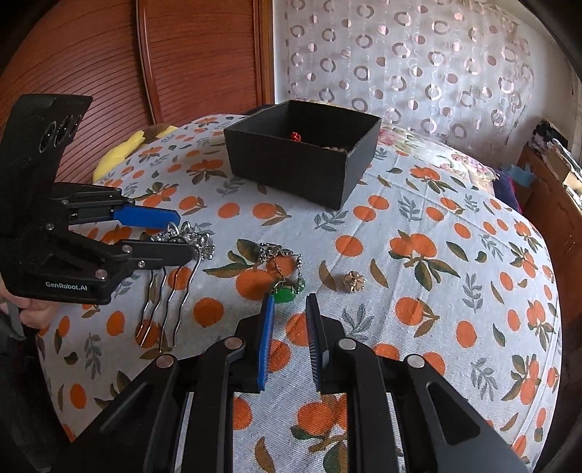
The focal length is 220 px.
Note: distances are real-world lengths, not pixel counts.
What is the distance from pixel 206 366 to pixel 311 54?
2.325 meters

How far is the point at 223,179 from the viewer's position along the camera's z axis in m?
0.230

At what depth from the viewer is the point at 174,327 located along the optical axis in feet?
0.413

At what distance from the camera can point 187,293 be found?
0.142 metres

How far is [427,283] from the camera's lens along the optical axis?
142mm

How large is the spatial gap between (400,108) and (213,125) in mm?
1865

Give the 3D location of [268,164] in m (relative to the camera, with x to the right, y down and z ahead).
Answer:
(-0.020, -0.074, 0.195)

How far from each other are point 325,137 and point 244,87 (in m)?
1.108

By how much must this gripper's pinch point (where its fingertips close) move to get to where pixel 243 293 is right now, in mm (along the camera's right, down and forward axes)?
(-32, -5, 14)

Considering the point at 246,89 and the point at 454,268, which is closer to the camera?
the point at 454,268

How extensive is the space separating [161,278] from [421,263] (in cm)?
20.2

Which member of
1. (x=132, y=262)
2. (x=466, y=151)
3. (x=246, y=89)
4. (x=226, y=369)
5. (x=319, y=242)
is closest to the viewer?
(x=226, y=369)

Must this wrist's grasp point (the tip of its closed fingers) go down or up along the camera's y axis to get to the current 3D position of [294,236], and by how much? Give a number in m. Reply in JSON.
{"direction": "up", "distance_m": 0.043}

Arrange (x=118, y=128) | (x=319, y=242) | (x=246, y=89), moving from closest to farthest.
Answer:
(x=319, y=242) < (x=118, y=128) < (x=246, y=89)

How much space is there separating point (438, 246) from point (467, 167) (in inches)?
43.60

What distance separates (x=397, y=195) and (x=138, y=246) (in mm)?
230

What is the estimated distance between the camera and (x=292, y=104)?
0.839 feet

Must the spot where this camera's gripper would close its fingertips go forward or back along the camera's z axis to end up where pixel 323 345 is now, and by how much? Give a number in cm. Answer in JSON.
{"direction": "back", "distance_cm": 5.2}

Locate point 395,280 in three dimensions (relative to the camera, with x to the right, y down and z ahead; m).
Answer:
(0.075, 0.025, 0.146)

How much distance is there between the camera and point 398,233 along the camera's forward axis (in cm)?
17.4

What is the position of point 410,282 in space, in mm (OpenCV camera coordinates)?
(87, 27, 144)

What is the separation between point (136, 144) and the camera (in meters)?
0.458

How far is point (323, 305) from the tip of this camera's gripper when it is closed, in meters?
0.022

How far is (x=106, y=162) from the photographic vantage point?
382 mm

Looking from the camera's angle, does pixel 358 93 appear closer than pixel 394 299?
No

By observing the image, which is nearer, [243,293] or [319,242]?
[243,293]

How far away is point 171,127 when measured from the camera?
541 mm
